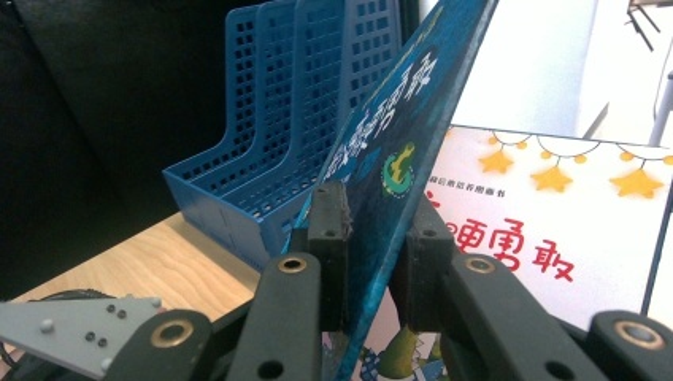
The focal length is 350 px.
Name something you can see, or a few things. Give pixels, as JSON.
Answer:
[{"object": "blue book", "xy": [413, 102]}]

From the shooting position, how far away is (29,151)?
929 millimetres

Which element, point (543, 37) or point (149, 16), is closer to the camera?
point (149, 16)

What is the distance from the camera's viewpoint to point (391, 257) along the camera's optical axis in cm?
7.9

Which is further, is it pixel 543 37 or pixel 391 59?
pixel 543 37

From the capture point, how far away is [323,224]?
0.085 meters

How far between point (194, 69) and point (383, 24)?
0.987 m

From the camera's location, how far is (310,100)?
0.454 meters

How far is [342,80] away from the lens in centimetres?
37.6

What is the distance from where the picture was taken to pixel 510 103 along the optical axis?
173.6 cm

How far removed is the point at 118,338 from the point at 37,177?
103.9 centimetres

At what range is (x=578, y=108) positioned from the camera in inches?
62.16

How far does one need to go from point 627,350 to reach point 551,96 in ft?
6.155

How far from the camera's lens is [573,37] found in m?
1.416

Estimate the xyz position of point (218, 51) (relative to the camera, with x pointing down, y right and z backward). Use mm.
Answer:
(-495, -420, -1228)

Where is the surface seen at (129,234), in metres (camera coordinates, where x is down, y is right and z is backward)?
(0.150, -0.702, -1.166)

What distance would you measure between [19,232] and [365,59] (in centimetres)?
109.2
